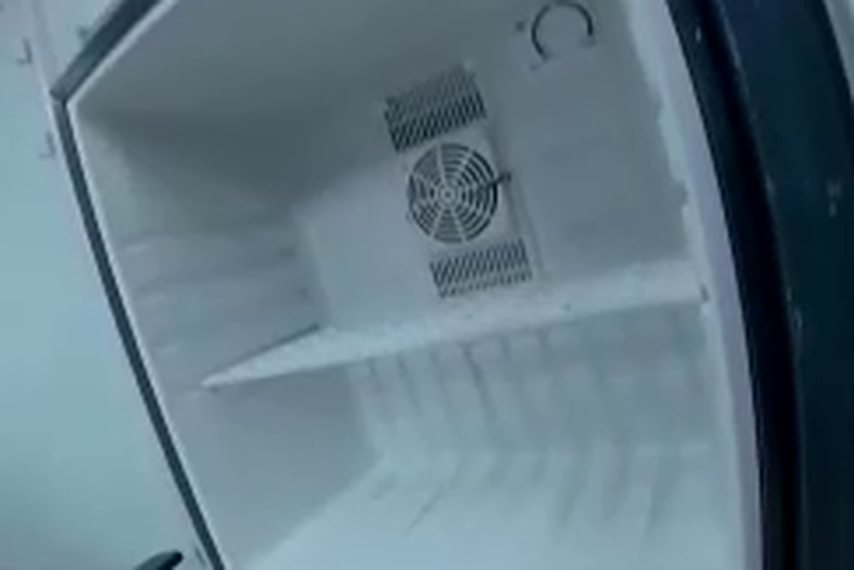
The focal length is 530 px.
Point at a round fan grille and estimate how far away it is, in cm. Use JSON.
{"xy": [453, 187], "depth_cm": 42.0}
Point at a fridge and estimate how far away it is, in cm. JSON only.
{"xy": [820, 148], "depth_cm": 10.4}
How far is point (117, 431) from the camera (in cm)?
157.9
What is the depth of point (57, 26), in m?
1.418
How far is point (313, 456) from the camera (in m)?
0.492
